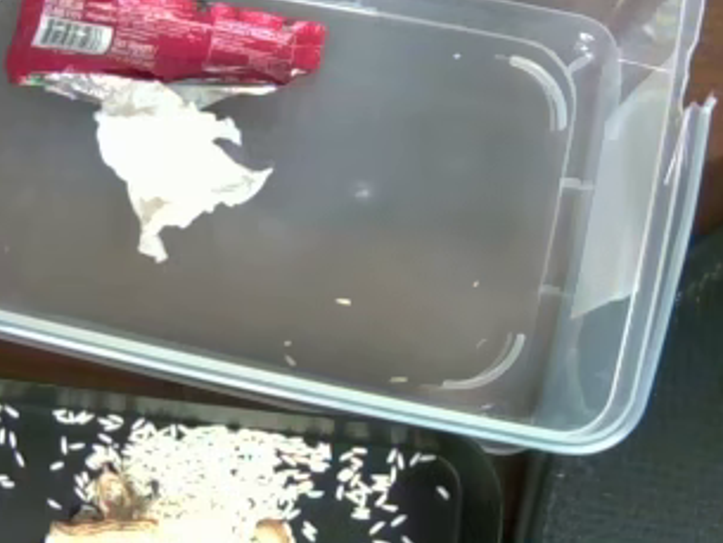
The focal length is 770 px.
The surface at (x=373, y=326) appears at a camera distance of 0.321 meters.
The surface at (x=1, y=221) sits 0.338 meters from the camera.
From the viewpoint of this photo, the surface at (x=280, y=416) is 0.317 meters away.
